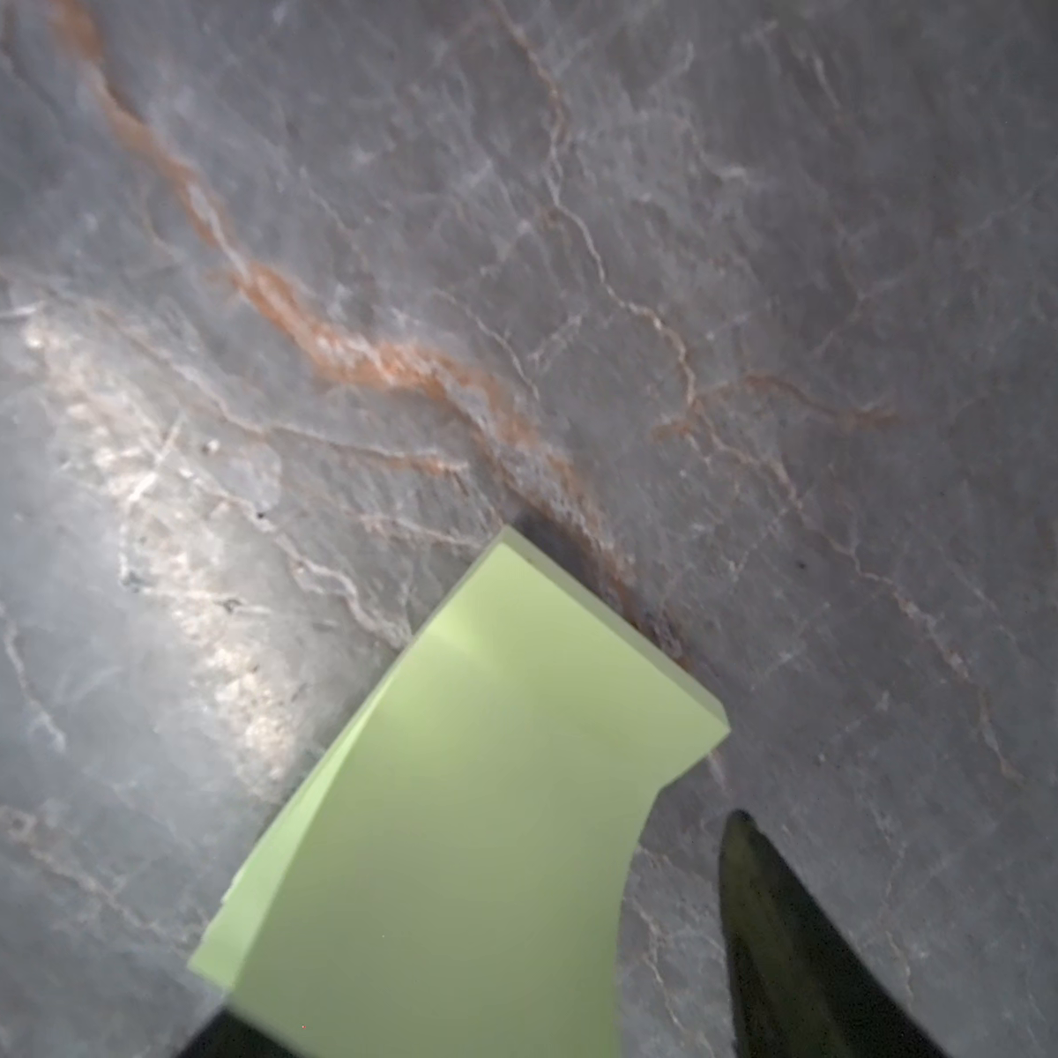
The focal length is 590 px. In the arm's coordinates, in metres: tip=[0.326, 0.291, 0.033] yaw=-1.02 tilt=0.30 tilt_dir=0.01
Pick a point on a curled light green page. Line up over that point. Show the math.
Curled light green page: at (414, 927)
Where the gripper would land: (543, 766)
Offset right in the picture ≈ -0.023 m
Offset up in the picture ≈ -0.003 m
Picture right, in the arm's axes = (cos(yaw), sin(yaw)) = (cos(-1.02), sin(-1.02)) = (0.523, -0.852)
Picture up, in the arm's axes = (-sin(yaw), cos(yaw)) = (0.852, 0.523)
Move = offset right × picture right + offset up × picture up = -0.023 × (0.523, -0.852) + (-0.003) × (0.852, 0.523) = (-0.015, 0.018) m
Goal = tip + move = (0.326, 0.291) + (-0.015, 0.018) = (0.311, 0.309) m
Length of the move = √((-0.015)² + 0.018²) = 0.023 m
Lined up before the move (within 0.02 m)? 0.023 ≥ 0.02, so no
